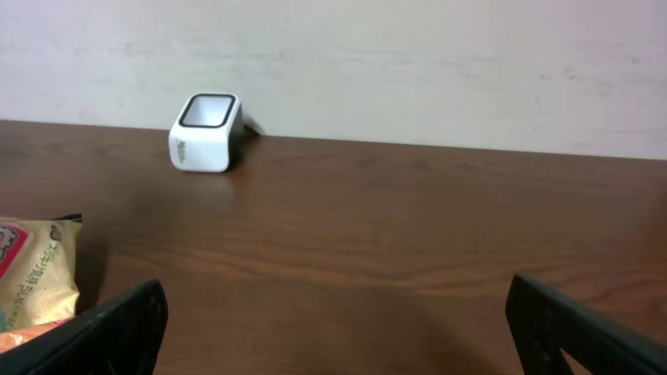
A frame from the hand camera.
With the small white barcode scanner as the reference, is the snack bag near column 38, row 288 to its left or right in the image?
=> left
Judging by depth from the camera, is the snack bag near column 38, row 288 farther or closer than the small white barcode scanner?
=> closer
